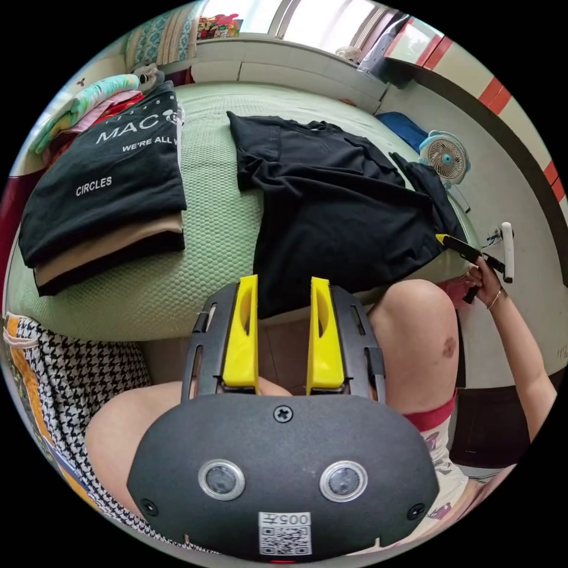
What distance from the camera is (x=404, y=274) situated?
27.1cm

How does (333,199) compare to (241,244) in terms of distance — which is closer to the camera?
(241,244)

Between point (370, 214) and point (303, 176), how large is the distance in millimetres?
139

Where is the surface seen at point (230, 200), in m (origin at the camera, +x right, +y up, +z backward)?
(-0.082, 0.131, -0.220)

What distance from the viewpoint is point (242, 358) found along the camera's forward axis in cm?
6.9

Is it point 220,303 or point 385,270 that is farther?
point 385,270

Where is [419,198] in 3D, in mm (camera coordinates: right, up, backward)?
(344, 228, -303)

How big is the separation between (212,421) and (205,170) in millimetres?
321

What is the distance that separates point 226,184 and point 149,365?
66.6 cm

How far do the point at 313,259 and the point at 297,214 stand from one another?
0.234 feet

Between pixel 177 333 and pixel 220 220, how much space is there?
0.570 feet

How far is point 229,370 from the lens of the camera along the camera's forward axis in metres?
0.064

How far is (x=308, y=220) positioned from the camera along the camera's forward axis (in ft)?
0.746

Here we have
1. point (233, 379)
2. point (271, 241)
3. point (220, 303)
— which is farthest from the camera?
point (271, 241)

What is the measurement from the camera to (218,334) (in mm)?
77

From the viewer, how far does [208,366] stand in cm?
6.4

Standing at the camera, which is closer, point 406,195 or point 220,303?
point 220,303

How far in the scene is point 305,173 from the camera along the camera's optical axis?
241 mm

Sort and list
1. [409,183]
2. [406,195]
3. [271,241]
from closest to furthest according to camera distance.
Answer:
[271,241], [406,195], [409,183]

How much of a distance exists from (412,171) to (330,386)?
644 millimetres

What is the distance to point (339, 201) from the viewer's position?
0.253 m

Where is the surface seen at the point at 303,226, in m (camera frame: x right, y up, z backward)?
(0.025, 0.085, -0.223)

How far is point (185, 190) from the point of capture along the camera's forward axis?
8.06 inches
